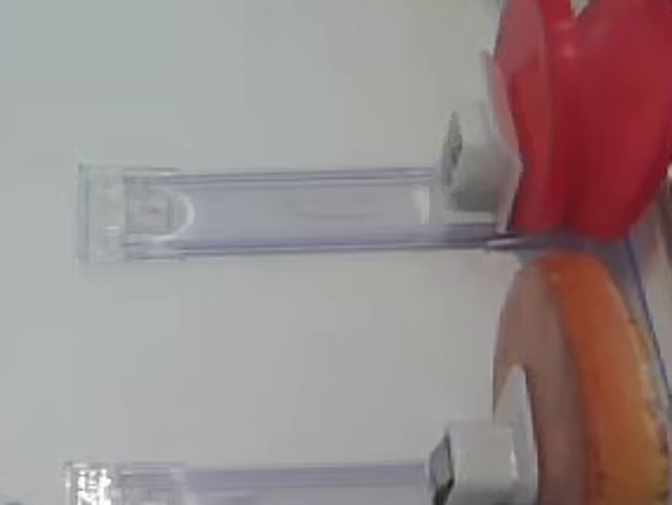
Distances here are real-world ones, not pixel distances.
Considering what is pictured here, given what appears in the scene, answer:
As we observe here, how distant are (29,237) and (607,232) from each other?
191 millimetres

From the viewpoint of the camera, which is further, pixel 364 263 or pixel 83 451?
pixel 364 263

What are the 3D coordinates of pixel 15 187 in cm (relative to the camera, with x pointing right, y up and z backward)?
(-11.4, 2.3, -40.3)

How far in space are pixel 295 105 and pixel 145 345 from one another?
116 millimetres

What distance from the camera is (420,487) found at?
35.0 centimetres

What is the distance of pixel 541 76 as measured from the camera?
350 mm

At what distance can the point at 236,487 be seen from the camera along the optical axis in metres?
0.346

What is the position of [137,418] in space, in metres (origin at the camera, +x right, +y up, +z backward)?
(-0.062, -0.052, -0.357)

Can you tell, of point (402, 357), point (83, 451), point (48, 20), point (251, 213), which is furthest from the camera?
point (48, 20)

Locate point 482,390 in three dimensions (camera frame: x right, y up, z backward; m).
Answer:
(0.046, -0.044, -0.371)

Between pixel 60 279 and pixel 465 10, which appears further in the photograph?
pixel 465 10

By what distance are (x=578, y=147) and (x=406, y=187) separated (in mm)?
79

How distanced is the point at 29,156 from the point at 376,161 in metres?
0.125

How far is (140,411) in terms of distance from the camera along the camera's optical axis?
35.8 cm

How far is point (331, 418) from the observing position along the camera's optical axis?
1.184ft

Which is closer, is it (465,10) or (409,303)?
(409,303)

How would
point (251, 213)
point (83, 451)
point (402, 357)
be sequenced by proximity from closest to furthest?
point (83, 451)
point (402, 357)
point (251, 213)

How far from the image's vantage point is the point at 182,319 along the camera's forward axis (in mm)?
378

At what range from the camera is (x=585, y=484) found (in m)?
0.262

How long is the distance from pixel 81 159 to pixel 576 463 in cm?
22.2

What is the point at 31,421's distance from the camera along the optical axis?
13.92 inches

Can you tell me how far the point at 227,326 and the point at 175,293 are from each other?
0.022 meters

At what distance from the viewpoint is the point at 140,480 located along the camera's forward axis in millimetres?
345
